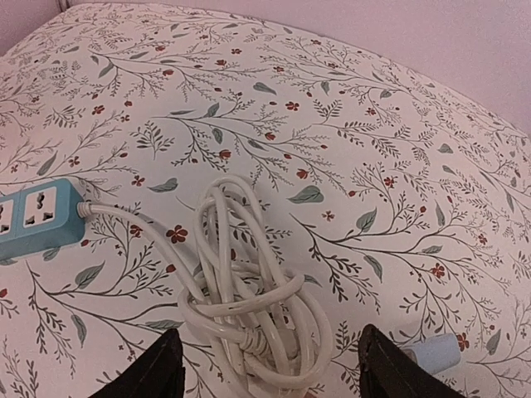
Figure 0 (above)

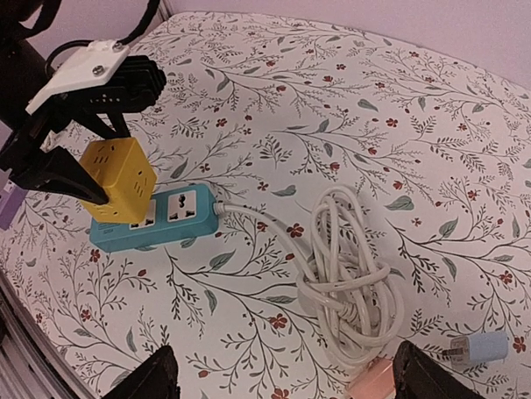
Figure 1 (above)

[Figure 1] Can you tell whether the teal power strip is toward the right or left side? left
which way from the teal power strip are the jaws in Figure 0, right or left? right
